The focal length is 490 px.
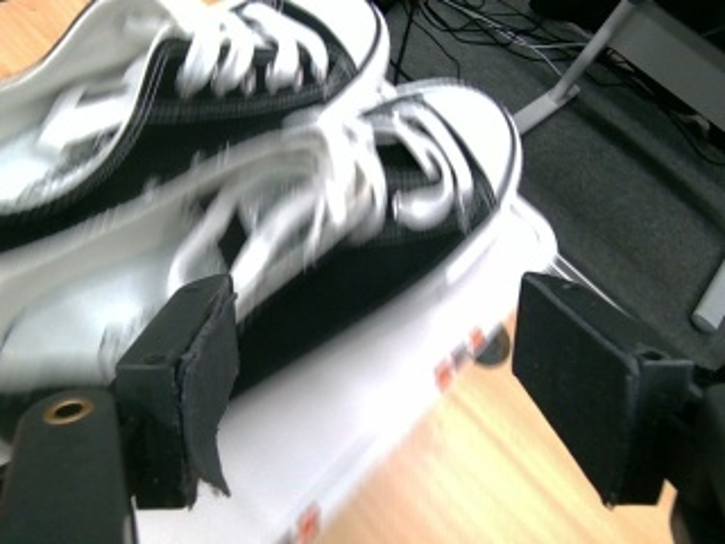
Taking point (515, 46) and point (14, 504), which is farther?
point (515, 46)

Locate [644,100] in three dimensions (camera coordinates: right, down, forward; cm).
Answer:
(105.5, -64.2, 189.7)

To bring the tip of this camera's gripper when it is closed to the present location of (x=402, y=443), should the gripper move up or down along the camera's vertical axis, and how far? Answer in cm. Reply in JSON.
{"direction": "down", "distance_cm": 12.3}

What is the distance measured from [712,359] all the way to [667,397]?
1669mm

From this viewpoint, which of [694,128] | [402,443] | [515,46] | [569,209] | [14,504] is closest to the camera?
[14,504]

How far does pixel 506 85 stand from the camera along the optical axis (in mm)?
1671

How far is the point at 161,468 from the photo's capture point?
0.069 m

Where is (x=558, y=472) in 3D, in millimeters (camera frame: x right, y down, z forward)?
(155, 159, 398)

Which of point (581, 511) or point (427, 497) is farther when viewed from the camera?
point (581, 511)

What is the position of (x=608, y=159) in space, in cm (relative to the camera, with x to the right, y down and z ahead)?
(81.7, -37.4, 168.4)

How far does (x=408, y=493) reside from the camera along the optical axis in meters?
0.358

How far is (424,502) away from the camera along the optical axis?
35.8 cm

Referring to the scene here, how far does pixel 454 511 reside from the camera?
361mm

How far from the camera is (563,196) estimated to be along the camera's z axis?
1.546 m

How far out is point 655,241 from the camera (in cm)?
157.9

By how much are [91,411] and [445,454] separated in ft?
1.157

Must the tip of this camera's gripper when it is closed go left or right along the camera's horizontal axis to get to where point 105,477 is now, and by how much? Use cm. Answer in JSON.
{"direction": "left", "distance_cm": 3.1}

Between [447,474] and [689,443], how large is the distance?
33.1 cm

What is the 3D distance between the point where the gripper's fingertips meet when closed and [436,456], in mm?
300

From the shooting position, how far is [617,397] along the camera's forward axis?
0.073 meters

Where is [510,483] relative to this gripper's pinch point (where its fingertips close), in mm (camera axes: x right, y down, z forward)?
(111, 156, 270)

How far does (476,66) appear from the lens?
1678mm

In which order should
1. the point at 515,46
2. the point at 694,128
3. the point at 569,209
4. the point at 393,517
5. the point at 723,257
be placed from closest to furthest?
1. the point at 393,517
2. the point at 569,209
3. the point at 723,257
4. the point at 515,46
5. the point at 694,128

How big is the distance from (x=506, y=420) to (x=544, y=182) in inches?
50.56

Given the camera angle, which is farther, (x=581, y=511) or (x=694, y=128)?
(x=694, y=128)

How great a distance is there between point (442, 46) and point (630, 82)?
797 millimetres

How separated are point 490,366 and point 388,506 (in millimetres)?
147
